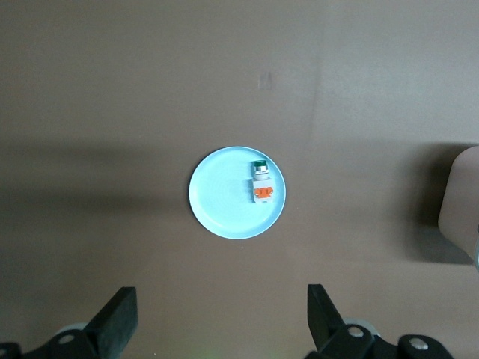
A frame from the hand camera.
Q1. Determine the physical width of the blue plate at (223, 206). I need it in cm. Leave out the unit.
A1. 18.3

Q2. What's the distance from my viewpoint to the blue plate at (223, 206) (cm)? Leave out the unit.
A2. 57.1

